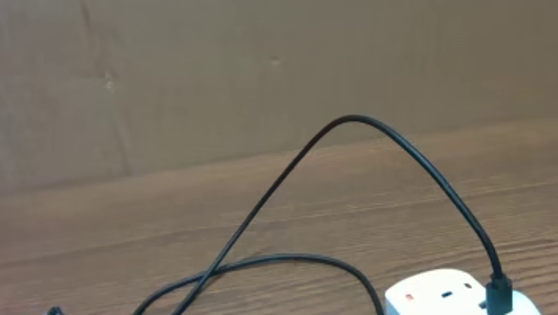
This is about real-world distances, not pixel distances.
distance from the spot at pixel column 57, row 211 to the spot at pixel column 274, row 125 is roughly 10 inches
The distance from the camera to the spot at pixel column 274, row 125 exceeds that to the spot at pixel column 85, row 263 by 6 inches.
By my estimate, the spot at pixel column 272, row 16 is 23 inches from the camera.
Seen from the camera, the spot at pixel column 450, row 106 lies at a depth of 24 inches.
